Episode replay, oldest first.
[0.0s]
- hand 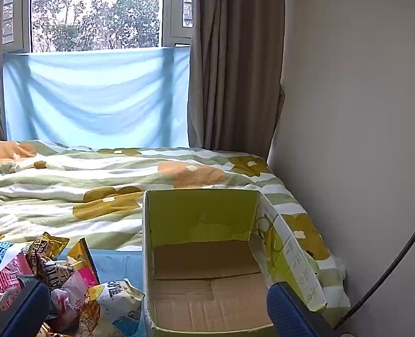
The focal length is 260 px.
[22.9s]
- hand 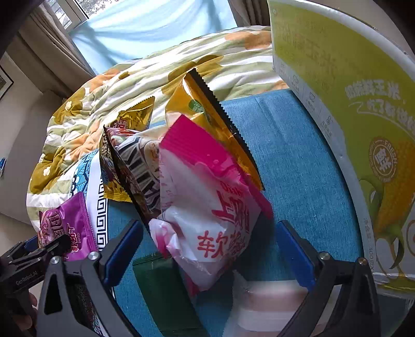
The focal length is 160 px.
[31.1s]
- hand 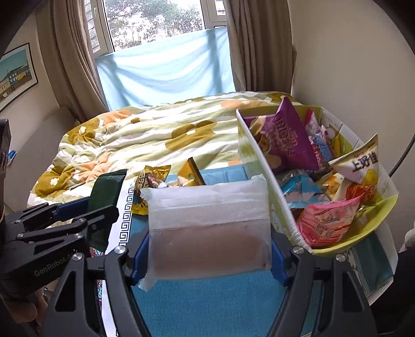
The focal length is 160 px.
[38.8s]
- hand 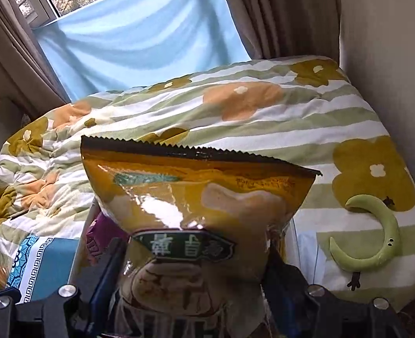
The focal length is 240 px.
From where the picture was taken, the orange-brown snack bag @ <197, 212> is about 9 cm away.
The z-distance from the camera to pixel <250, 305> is 8 cm.
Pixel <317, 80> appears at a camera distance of 86 cm.
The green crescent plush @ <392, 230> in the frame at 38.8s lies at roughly 41 cm from the camera.
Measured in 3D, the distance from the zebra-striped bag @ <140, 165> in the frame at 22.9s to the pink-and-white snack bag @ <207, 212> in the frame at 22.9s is 5 cm.
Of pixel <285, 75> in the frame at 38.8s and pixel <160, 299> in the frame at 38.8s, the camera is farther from pixel <285, 75> in the frame at 38.8s.
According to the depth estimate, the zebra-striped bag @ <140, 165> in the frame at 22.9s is 10 cm from the camera.
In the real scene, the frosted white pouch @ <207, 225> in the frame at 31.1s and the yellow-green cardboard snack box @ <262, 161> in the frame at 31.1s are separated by 15 cm, point to point.
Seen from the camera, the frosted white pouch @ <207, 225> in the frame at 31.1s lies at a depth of 9 cm.
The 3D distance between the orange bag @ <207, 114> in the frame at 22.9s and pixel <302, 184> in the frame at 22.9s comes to 10 cm.
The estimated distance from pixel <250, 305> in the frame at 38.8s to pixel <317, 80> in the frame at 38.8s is 98 cm.
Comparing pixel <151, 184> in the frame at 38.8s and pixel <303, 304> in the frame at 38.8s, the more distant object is pixel <151, 184> in the frame at 38.8s.
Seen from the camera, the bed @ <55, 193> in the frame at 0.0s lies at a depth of 93 cm.
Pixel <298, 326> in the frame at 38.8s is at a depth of 6 cm.
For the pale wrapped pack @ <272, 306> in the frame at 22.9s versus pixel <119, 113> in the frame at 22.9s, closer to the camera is the pale wrapped pack @ <272, 306> in the frame at 22.9s.
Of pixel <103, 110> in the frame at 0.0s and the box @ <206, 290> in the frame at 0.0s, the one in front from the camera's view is the box @ <206, 290> in the frame at 0.0s.
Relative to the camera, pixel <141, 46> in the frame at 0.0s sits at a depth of 146 cm.
